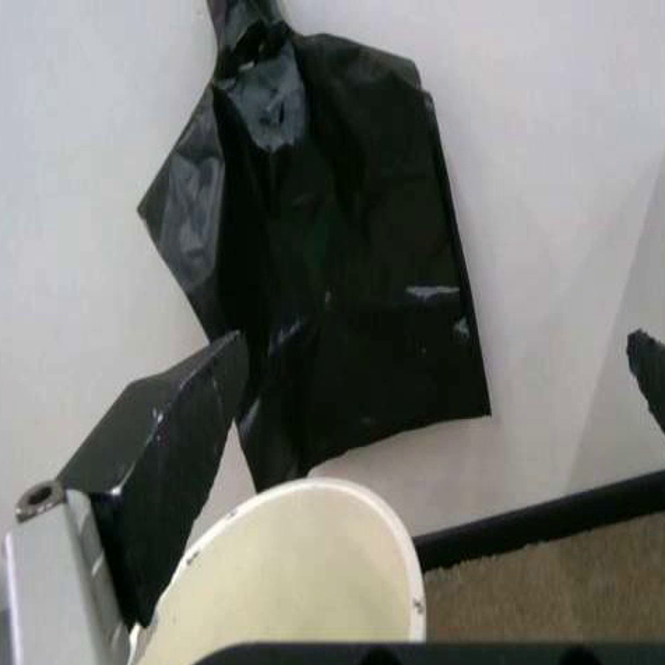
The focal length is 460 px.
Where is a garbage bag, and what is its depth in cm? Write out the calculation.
Location: (298, 213)
Edges: (169, 267), (446, 174)
Apparent size = sqrt((446 - 169)^2 + (267 - 174)^2) = 292 px
True size ≈ 24.8 cm
Distance from the camera = focal length * true size / apparent size = 460 * 24.8 / 292 = 39.1 cm
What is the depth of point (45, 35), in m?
0.424
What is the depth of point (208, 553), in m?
0.446
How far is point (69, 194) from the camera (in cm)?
47.8
